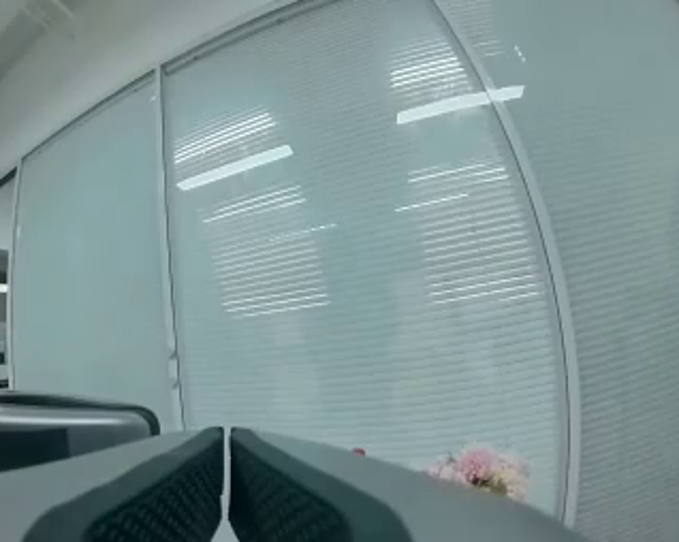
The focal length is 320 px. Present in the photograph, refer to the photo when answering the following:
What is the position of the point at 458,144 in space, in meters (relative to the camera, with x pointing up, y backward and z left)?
(0.350, -0.917, -0.347)

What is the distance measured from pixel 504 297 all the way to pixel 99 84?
6.252 ft

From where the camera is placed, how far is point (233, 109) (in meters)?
1.04

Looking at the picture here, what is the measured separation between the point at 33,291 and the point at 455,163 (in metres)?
1.81

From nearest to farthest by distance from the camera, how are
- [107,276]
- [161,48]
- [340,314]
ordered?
1. [340,314]
2. [107,276]
3. [161,48]

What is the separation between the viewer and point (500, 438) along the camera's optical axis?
0.80m

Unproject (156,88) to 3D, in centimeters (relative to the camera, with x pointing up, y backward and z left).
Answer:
(79.1, -109.5, 71.3)

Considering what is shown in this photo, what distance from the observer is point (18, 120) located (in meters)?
1.28

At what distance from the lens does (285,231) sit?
947 millimetres

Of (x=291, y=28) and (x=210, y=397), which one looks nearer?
(x=210, y=397)

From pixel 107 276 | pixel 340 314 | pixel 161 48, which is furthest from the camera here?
pixel 161 48

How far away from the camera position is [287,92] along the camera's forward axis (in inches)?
40.05

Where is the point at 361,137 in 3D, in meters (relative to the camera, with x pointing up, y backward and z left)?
(0.395, -0.959, -0.080)

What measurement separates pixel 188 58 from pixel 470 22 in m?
1.08

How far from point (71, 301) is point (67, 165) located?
708 mm

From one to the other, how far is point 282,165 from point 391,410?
0.77 meters

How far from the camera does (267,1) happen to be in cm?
108.0

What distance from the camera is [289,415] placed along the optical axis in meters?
0.87

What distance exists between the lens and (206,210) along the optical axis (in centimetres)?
99.5

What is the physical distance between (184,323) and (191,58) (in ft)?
3.60

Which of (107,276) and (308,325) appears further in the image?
(107,276)

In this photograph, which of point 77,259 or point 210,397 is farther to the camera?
point 77,259

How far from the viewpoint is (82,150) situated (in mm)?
1133
